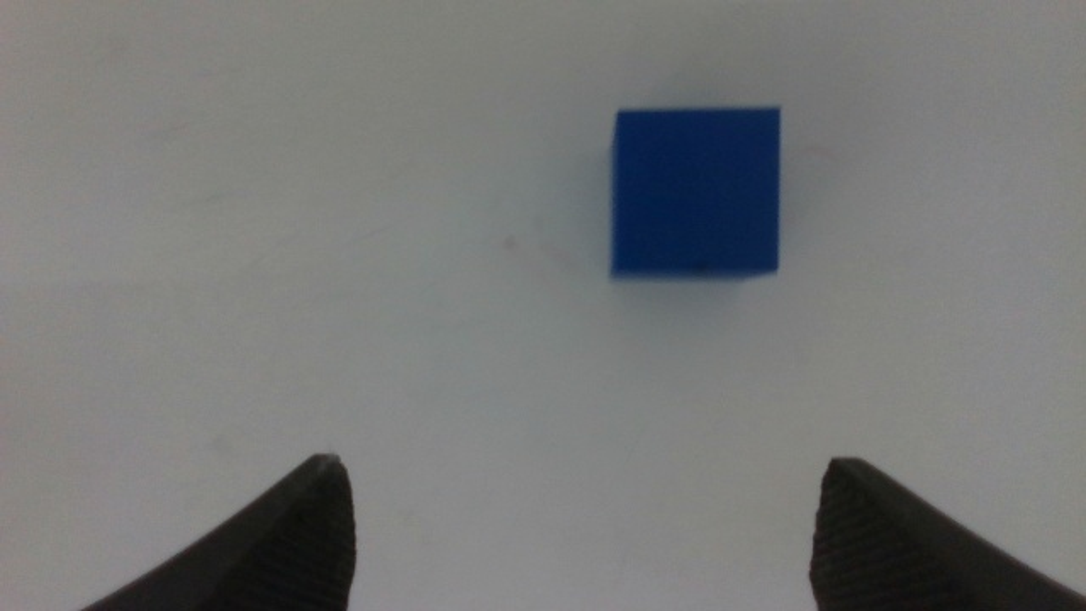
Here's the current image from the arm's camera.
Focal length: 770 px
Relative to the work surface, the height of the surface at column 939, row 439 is 0.0cm.
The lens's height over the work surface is 29.4cm.
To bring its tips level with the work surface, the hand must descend 17.5cm.
